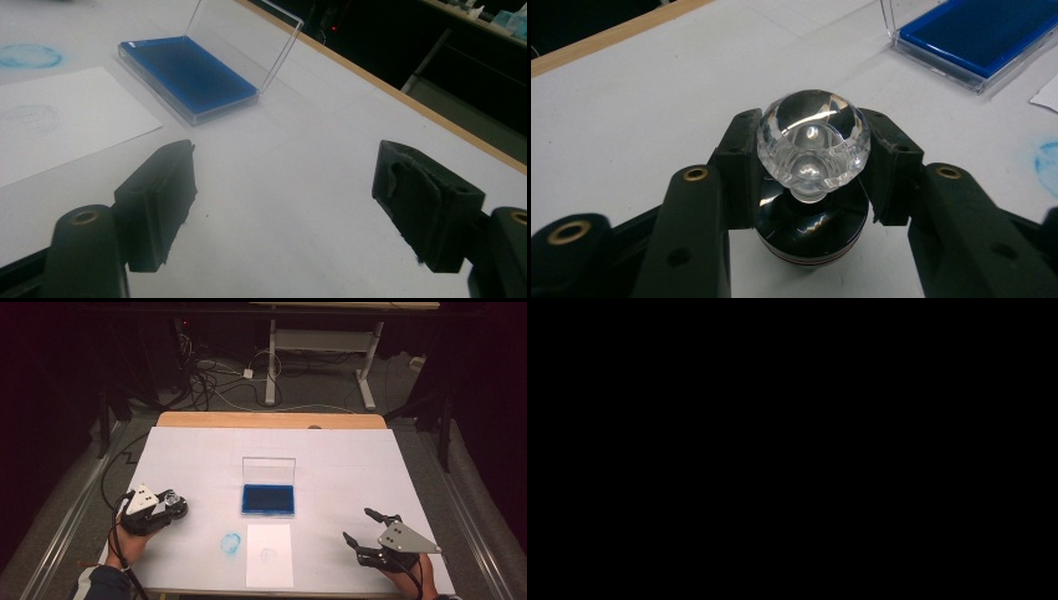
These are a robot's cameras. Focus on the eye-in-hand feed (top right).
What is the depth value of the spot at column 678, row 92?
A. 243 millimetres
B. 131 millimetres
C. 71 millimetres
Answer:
A
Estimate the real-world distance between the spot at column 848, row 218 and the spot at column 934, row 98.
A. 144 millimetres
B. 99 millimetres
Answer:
A
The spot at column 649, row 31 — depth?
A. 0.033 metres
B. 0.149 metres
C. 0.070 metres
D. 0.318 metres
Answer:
D
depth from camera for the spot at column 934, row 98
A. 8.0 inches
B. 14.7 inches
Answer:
A
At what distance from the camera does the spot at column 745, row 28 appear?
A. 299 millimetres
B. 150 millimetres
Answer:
A
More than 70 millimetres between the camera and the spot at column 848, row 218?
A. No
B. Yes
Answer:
B
